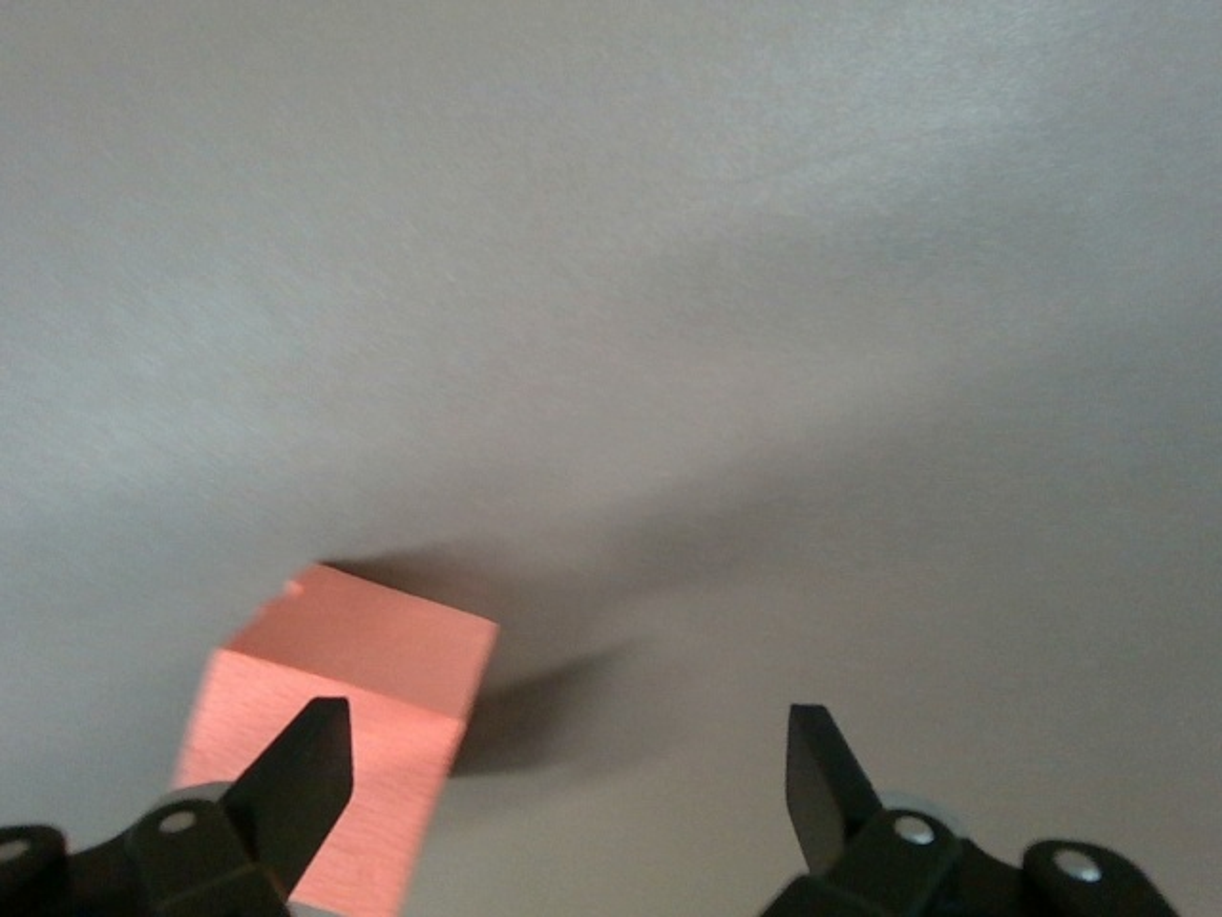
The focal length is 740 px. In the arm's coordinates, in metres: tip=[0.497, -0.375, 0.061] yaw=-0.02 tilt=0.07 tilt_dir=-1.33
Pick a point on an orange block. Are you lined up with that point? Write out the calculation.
Orange block: at (346, 669)
Where the gripper would land: (579, 634)
Gap right in the image ≈ -0.053 m
Gap up in the image ≈ 0.014 m (as if seen from straight overhead; perspective puts the point's pixel below the landing spot)
Image right, in the arm's axes = (cos(yaw), sin(yaw)) = (cos(-0.02), sin(-0.02)) = (1.000, -0.020)
Image up, in the arm's axes = (-sin(yaw), cos(yaw)) = (0.020, 1.000)
Move = gap right × image right + gap up × image up = -0.053 × (1.000, -0.020) + 0.014 × (0.020, 1.000) = (-0.053, 0.015) m
Goal = tip + move = (0.497, -0.375) + (-0.053, 0.015) = (0.444, -0.360) m
Length of the move = √((-0.053)² + 0.015²) = 0.055 m
Lined up (within 0.02 m)? 0.055 ≥ 0.02, so no
